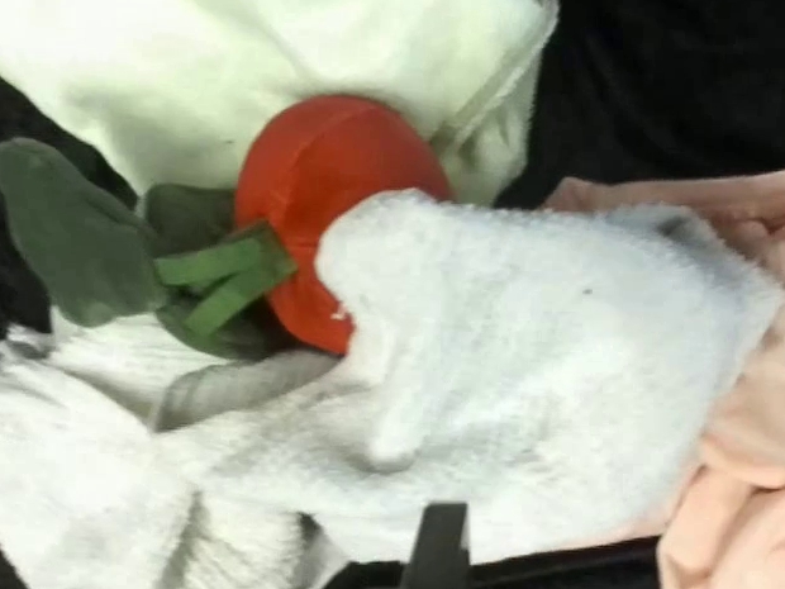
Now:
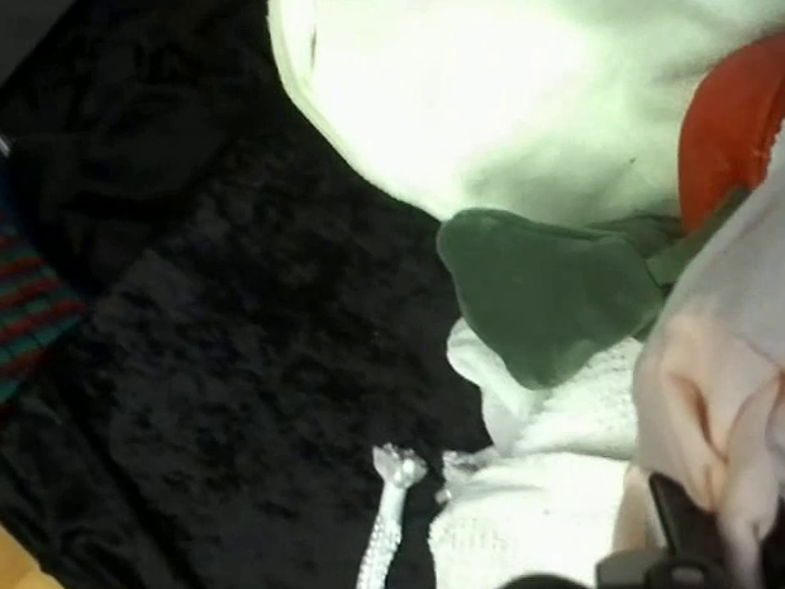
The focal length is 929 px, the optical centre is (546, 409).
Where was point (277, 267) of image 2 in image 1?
out of view
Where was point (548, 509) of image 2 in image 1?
[63, 424]
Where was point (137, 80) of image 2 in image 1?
out of view
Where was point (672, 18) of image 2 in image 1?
[268, 42]
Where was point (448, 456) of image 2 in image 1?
[14, 329]
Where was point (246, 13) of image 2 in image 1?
out of view
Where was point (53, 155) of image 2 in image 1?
out of view
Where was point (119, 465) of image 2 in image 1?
out of view
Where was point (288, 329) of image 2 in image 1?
out of view
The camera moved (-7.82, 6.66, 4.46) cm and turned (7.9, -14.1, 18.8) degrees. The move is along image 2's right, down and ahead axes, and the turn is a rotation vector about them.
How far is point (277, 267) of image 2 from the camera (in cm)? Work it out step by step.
In image 1: out of view, so can't triangulate
Depth ≈ 42.1 cm
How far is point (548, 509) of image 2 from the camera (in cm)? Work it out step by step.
In image 1: (63, 424)
Lens distortion: small
Without the rotation = (63, 424) rotated by (-7.9, 14.1, -18.8) degrees = (363, 655)
Shift in x = 363 - 548 = -185 px
Pixels from centre = 363 - 546 = -183 px
Depth = (focal length × move right - pixels from centre × move ahead) / shift = (929 × (-7.82) - (-183) × 4.46) / (-185) = (-7264.78 - (-816.18)) / (-185) = -6448.6 / (-185) = 34.9 cm
